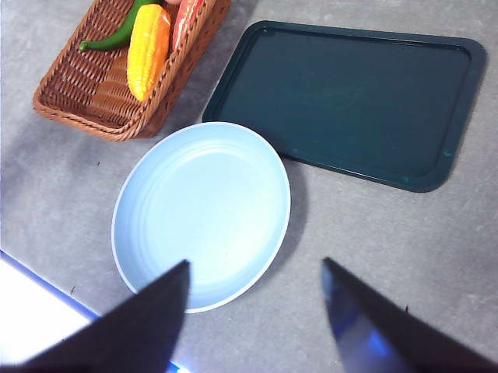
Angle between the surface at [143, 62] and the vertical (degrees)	65°
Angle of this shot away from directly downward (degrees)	30°
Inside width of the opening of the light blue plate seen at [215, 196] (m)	0.18m
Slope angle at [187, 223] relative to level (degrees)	1°
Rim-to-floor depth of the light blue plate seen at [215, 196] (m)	0.03m
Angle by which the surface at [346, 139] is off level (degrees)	1°
